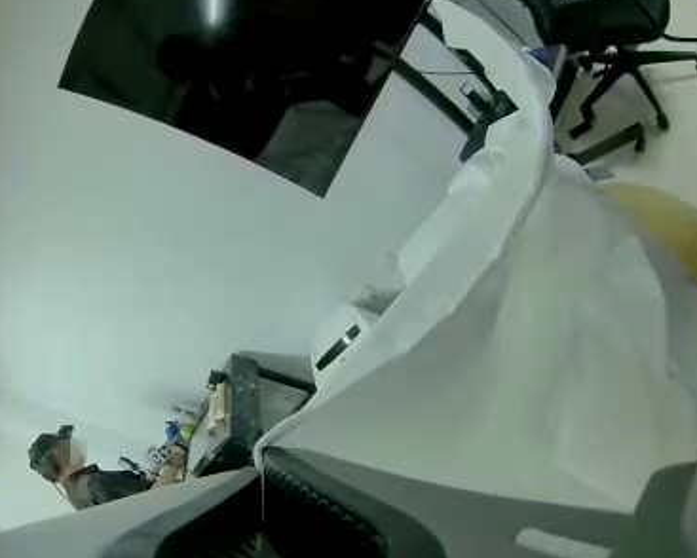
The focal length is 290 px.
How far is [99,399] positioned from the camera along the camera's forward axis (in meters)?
1.18

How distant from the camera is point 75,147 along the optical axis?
0.74 metres

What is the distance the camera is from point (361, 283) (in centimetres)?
140.3

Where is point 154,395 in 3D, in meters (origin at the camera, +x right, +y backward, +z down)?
(-1.078, -1.289, 0.668)

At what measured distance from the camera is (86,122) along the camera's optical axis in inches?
28.59

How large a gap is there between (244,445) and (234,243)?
83.6 centimetres

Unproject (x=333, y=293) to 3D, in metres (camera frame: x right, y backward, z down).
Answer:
(-0.069, -1.372, 0.066)

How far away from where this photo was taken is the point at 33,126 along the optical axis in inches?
24.71

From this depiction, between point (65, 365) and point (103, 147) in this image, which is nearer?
point (103, 147)

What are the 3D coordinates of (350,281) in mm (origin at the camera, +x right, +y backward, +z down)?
(10, -1380, 13)

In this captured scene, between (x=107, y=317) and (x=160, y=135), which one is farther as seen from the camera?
(x=107, y=317)

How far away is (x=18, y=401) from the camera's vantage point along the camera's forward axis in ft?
3.06

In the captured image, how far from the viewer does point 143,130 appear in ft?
2.72

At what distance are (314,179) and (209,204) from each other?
556 millimetres

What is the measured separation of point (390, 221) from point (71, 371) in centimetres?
188.1

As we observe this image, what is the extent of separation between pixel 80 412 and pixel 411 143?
94.15 inches

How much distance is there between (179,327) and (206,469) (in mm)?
691

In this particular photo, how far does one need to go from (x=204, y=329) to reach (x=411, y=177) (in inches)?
46.09

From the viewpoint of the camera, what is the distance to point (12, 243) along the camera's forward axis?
28.72 inches

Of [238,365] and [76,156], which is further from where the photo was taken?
[238,365]

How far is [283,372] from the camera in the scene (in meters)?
1.49
